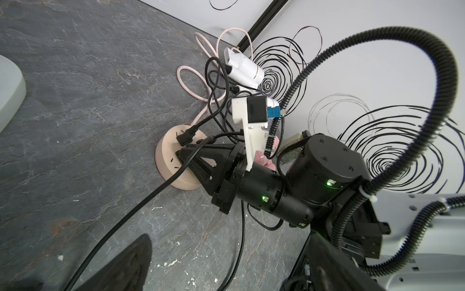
### does the gripper's pointing line pass within 35 mm of the plug at pixel (184, 138)
Answer in JSON.
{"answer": false}

### How far is the plug at pixel (184, 138) from me, looking through this camera (millimeters)? Answer in JSON.
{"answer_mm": 282}

